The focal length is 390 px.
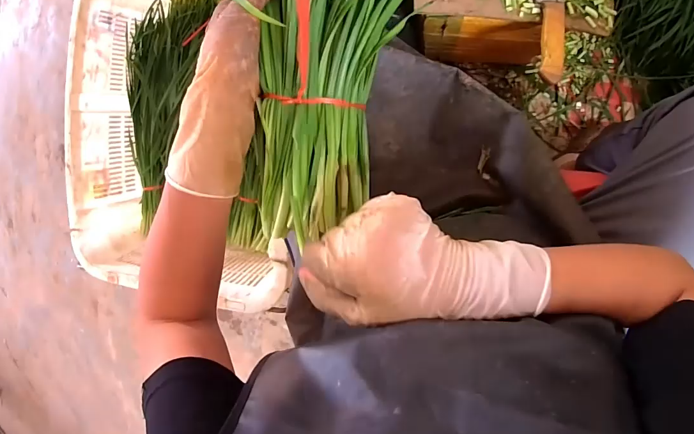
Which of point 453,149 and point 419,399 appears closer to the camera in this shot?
point 419,399

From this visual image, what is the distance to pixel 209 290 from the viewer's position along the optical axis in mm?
356

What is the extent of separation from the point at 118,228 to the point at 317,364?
66.9 centimetres

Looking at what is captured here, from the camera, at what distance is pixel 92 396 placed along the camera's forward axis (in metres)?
1.358

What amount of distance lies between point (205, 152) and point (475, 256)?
208 mm

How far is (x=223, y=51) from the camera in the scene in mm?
256

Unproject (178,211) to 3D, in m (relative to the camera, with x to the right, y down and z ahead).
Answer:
(-0.141, -0.004, 0.307)

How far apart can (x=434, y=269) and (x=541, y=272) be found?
8.2 cm

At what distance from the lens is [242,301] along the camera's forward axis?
1.873ft

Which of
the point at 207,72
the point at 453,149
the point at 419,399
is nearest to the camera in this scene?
the point at 419,399

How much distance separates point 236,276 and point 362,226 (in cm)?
45.6

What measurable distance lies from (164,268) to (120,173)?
570 mm

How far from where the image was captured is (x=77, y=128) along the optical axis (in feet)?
1.981

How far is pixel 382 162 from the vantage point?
1.419ft

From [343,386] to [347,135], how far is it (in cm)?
18.4

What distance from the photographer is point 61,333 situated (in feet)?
4.216

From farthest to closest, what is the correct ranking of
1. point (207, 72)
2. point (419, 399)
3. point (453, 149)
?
point (453, 149), point (207, 72), point (419, 399)

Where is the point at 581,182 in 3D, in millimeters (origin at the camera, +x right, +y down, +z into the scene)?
(325, -48, 471)

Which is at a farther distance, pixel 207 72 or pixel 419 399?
pixel 207 72

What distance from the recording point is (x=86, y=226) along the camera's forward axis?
0.647 m

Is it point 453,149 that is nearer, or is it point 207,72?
point 207,72

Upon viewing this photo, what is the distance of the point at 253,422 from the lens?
0.211 metres

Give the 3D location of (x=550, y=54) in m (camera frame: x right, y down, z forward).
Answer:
(0.264, -0.208, 0.424)
